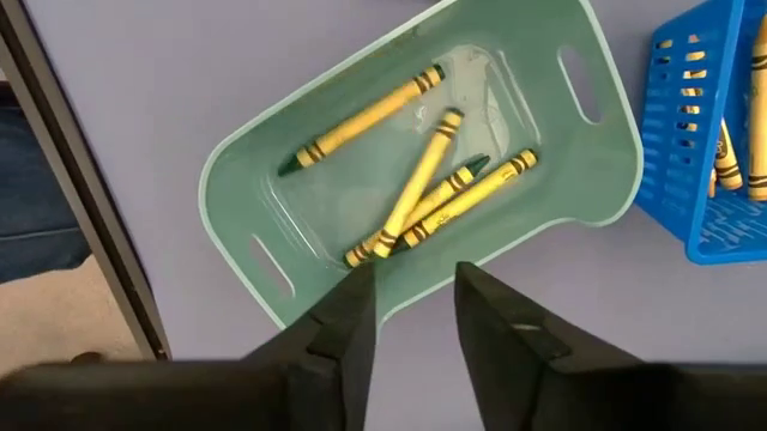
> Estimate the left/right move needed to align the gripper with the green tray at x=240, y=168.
Left 7.0 cm
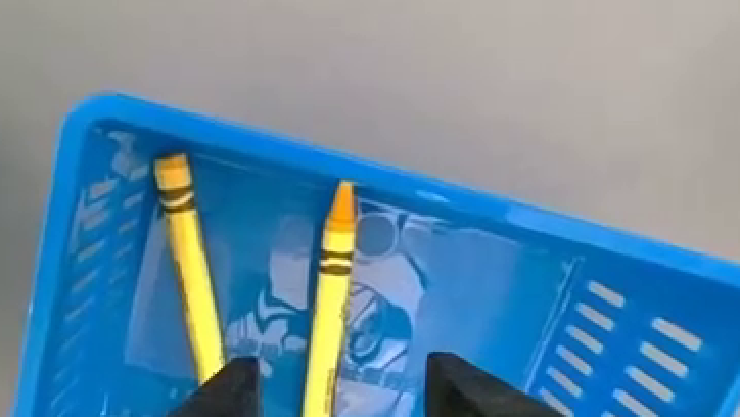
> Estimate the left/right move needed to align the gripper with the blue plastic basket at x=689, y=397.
Right 8.3 cm
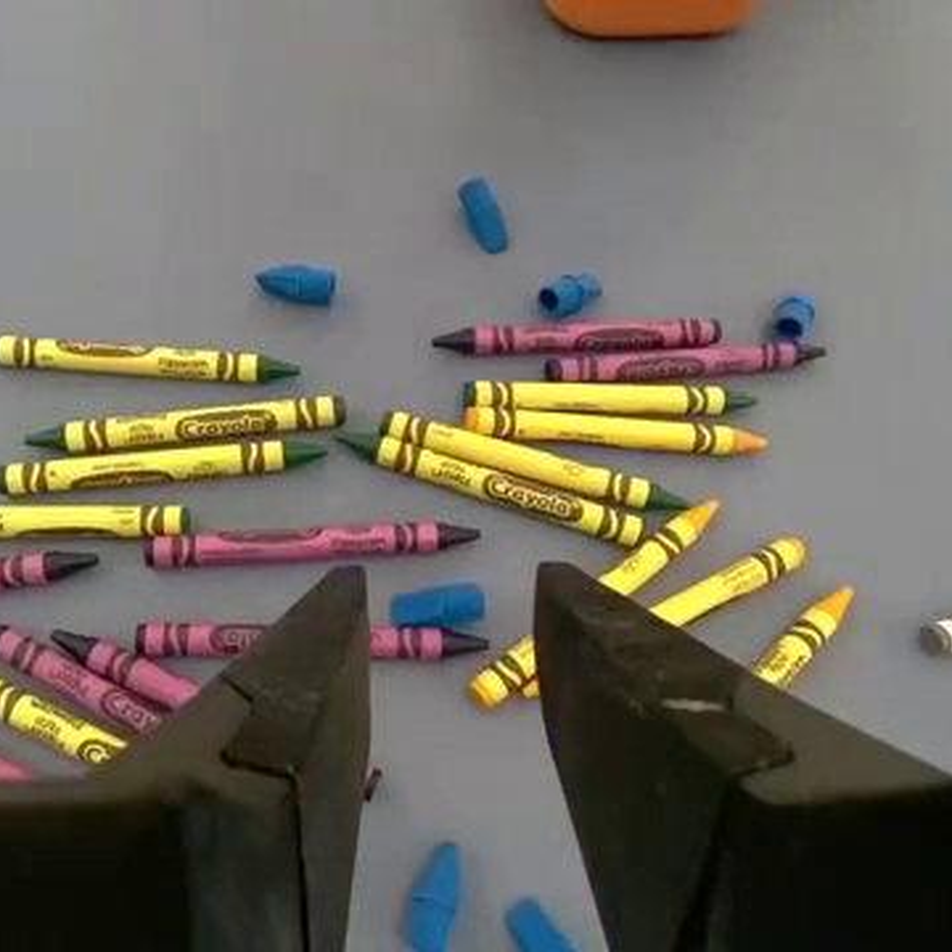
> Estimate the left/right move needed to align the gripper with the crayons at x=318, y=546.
Left 2.6 cm
